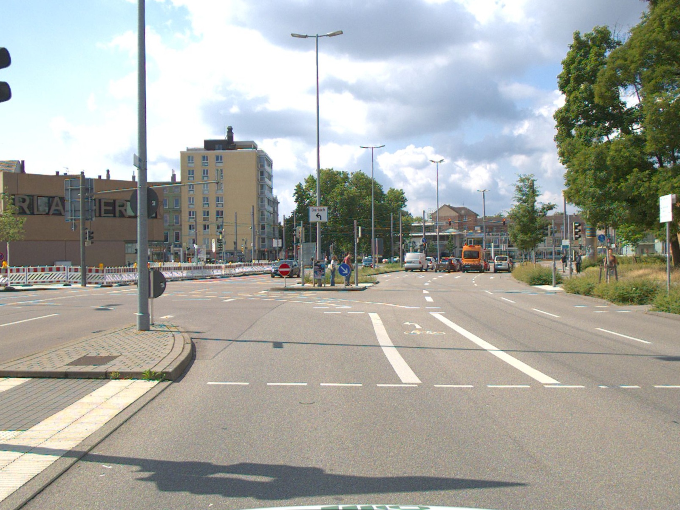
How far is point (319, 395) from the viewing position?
7916 millimetres

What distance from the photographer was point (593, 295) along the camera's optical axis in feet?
88.4

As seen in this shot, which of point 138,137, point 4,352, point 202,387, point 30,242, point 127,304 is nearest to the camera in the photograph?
point 202,387

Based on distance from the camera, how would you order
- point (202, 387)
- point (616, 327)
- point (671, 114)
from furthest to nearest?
point (671, 114), point (616, 327), point (202, 387)

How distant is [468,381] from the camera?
356 inches

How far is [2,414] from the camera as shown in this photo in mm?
6691

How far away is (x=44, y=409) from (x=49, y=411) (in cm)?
11

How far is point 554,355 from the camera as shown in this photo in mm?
11303

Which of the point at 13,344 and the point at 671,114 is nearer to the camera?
the point at 13,344

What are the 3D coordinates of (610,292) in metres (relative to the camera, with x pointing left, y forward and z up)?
(-9.66, 24.54, -1.29)

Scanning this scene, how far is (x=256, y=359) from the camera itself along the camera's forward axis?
10606 millimetres

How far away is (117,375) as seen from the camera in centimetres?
855

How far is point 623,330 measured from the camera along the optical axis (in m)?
15.4

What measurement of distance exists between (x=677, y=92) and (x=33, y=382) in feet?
121

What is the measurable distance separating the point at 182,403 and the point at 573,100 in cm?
4249

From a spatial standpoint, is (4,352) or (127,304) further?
(127,304)

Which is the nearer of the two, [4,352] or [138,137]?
[4,352]

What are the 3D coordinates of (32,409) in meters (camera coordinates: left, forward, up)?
(3.06, 6.84, -1.47)

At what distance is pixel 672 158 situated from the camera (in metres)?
47.0

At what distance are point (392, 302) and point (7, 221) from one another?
2872 centimetres

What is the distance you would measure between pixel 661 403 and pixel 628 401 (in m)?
0.34

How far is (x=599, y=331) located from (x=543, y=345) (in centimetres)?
318

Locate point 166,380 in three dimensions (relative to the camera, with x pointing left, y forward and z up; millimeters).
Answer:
(2154, 8524, -1487)
